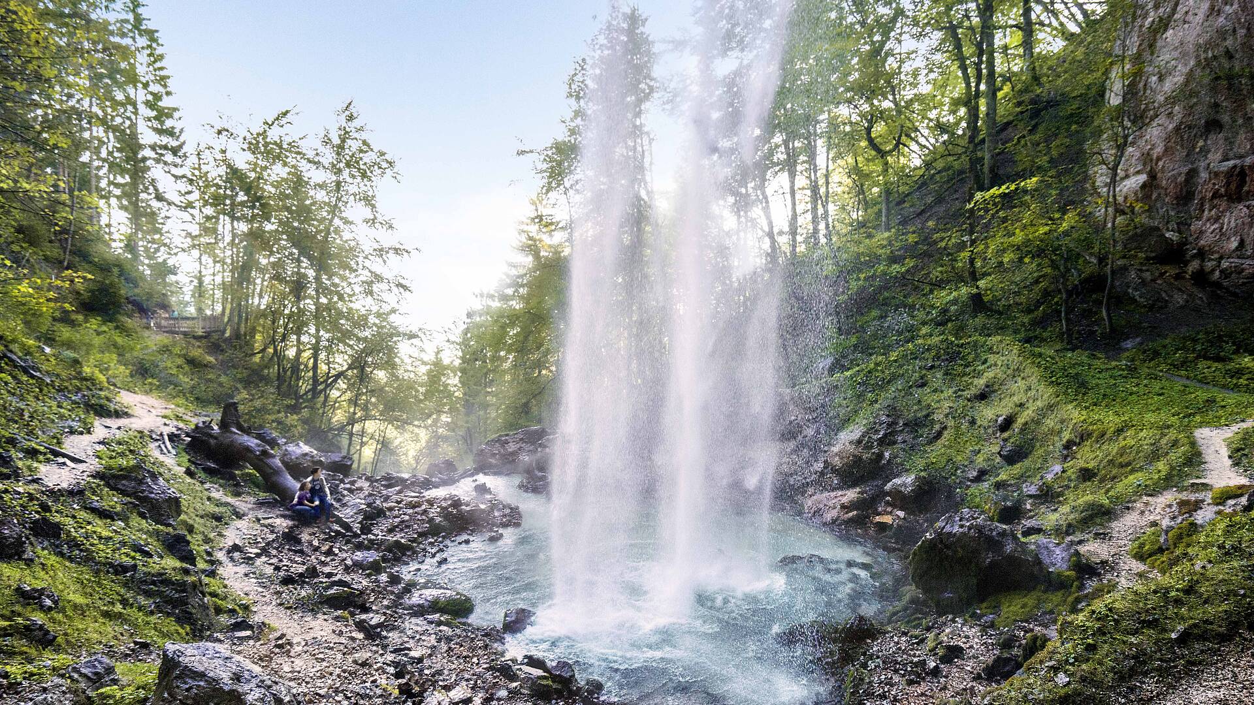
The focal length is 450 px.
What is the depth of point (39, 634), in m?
3.264
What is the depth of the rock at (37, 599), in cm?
352.5
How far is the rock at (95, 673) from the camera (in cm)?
320.5
